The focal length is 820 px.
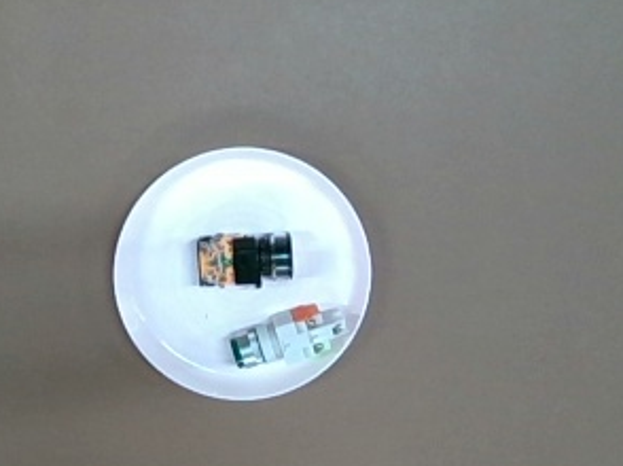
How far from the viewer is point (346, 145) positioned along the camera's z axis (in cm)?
60.2

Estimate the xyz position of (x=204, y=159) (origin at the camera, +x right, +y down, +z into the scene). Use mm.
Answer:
(-76, -51, 580)

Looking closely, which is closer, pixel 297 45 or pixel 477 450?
pixel 297 45

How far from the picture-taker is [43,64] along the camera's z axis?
1.866 ft

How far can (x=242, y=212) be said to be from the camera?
0.592 metres

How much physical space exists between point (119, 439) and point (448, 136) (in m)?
0.333

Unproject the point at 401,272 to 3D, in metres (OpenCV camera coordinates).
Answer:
(0.065, 0.030, 0.620)

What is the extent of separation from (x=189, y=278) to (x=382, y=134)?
0.173 metres

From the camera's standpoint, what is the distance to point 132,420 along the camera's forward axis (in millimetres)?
610

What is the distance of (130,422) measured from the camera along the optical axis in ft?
2.003

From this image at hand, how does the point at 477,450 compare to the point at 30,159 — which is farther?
the point at 477,450

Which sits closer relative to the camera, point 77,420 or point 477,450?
point 77,420

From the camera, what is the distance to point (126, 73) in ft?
1.891

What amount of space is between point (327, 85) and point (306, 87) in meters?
0.015

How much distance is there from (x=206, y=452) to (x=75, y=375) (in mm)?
117

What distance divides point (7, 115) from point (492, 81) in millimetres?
345

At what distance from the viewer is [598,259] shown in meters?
0.636

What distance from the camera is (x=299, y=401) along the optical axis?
0.624m

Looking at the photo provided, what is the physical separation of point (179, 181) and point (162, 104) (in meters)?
0.056

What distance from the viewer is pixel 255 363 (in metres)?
0.593

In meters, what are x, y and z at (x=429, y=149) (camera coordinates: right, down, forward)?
(0.082, -0.059, 0.609)
